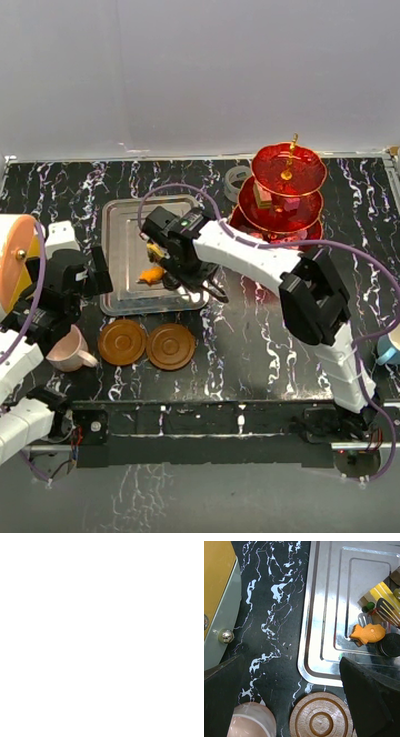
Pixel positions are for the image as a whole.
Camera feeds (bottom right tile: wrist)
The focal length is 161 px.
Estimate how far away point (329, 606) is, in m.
0.311
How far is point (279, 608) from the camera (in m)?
0.310
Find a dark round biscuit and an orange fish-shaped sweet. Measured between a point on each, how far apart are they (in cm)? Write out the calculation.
Dark round biscuit: at (392, 645), depth ~ 29.0 cm
Orange fish-shaped sweet: at (367, 633), depth ~ 29.2 cm
Gap in the image plane ~ 5.0 cm
Depth gap = 29.2 - 29.0 = 0.2 cm
Total distance = sqrt(gap in the image plane**2 + depth gap**2) = sqrt(5.0**2 + 0.2**2) = 5.0 cm
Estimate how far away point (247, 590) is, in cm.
31.4
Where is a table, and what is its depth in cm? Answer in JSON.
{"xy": [276, 622], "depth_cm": 30.6}
